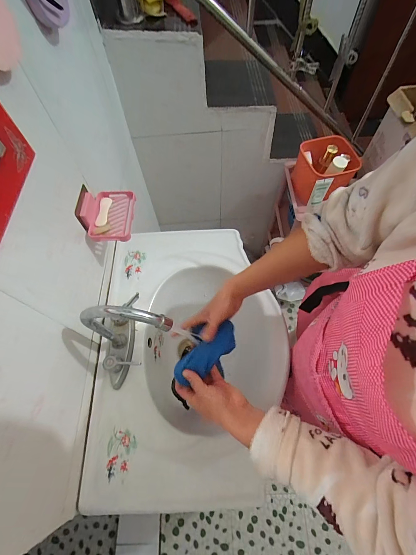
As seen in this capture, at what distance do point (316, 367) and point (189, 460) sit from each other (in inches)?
11.95

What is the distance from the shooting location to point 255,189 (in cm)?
113.0

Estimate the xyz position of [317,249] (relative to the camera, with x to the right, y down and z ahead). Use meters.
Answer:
(0.173, -0.044, 0.413)

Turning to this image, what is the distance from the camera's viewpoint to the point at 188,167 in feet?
3.31

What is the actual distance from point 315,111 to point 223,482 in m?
1.09

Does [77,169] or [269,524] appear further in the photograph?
[269,524]

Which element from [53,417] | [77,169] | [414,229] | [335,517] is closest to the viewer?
[414,229]

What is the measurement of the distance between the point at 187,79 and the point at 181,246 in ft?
1.51

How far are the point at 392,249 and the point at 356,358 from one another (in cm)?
14.1

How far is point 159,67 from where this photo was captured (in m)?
0.69

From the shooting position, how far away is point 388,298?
0.25 meters

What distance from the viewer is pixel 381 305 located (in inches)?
9.98

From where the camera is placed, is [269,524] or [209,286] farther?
[269,524]

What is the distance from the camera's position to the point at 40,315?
396 millimetres

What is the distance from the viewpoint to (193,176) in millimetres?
1050

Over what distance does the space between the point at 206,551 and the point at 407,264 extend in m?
1.42

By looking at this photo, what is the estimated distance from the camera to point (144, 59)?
0.67 meters

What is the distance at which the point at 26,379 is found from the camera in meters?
0.37

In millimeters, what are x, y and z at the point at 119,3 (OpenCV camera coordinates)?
(-200, -620, 591)

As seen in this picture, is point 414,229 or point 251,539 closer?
point 414,229

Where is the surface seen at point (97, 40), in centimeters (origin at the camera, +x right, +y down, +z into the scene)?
(-25.3, -54.0, 59.5)

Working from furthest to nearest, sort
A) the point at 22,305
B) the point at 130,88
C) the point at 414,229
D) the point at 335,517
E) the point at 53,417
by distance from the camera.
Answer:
the point at 130,88 > the point at 53,417 > the point at 22,305 > the point at 335,517 > the point at 414,229

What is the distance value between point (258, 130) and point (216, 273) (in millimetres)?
548
